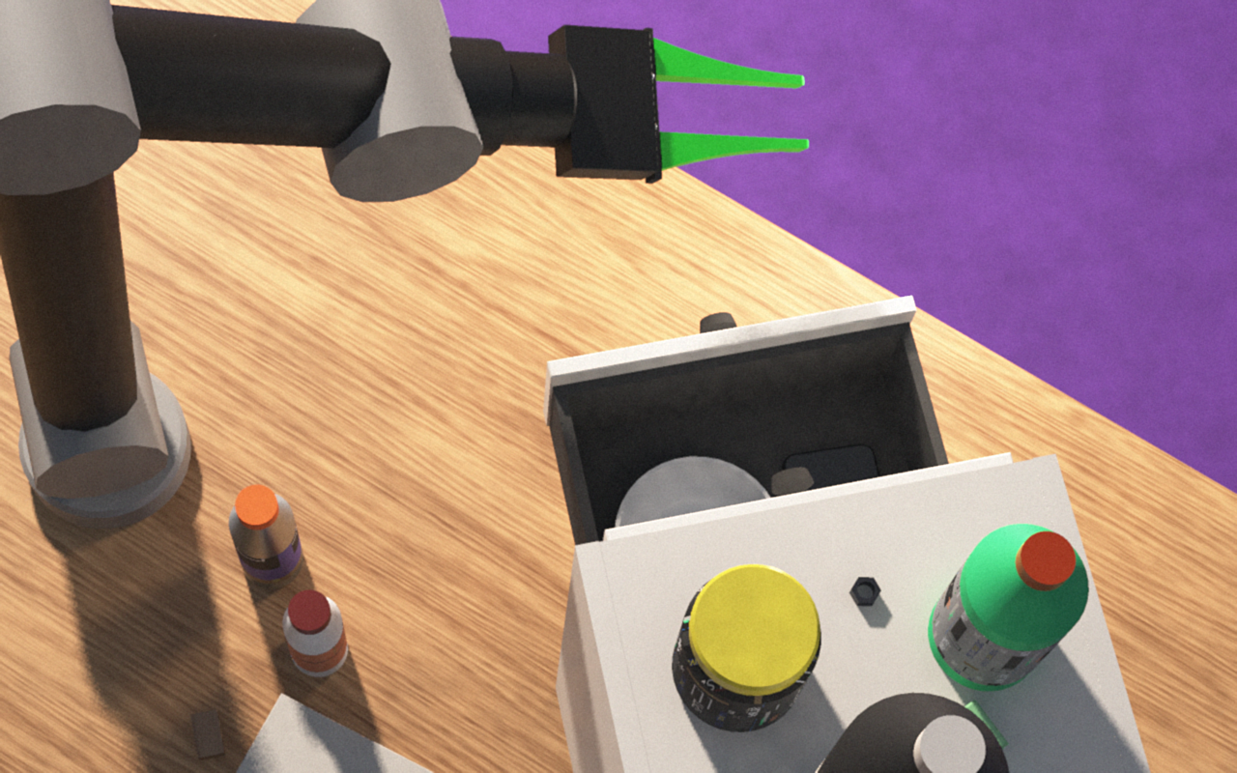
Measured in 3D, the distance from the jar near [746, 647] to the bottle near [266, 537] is 0.50 metres.
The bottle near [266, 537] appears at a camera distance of 1.64 metres.
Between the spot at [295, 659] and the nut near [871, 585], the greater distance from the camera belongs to the spot at [295, 659].
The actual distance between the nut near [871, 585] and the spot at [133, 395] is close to 0.57 metres.
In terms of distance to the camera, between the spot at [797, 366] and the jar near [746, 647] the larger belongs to the spot at [797, 366].
